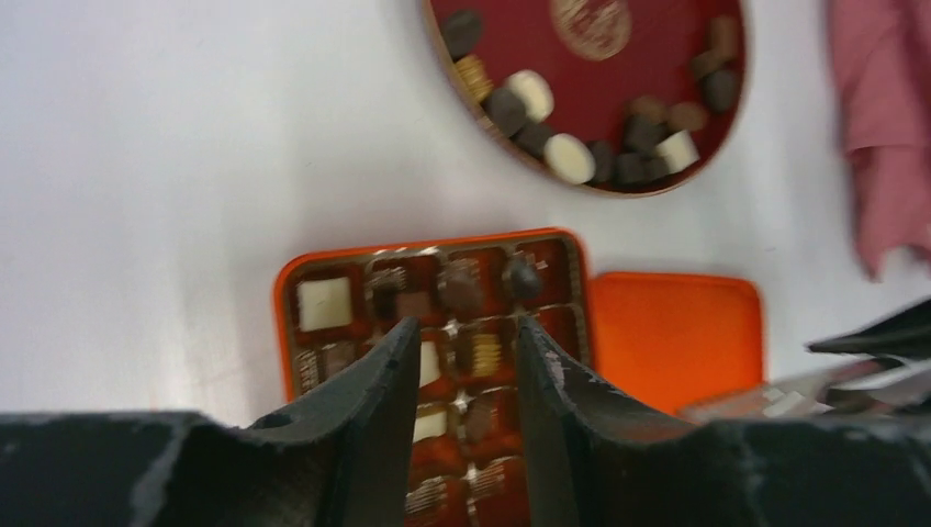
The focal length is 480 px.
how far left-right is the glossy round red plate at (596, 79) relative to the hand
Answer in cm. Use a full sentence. Measured sideways from the fingers, the position of the glossy round red plate is 10.0 centimetres right.
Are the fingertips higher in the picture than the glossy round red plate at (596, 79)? No.
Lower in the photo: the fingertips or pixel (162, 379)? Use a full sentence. Pixel (162, 379) is lower in the photo.
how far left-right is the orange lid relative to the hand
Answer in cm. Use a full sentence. Measured sideways from the fingers, the position of the orange lid is 17.1 centimetres right.
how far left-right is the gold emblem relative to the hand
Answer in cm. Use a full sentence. Measured sideways from the fingers, the position of the gold emblem is 9.5 centimetres right.
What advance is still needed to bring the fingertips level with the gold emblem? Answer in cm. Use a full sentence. The gold emblem lies ahead of the gripper tips, along the gripper axis, by 30.0 centimetres.
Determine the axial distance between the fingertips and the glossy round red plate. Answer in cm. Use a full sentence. The approach depth from the fingertips to the glossy round red plate is about 26.4 centimetres.
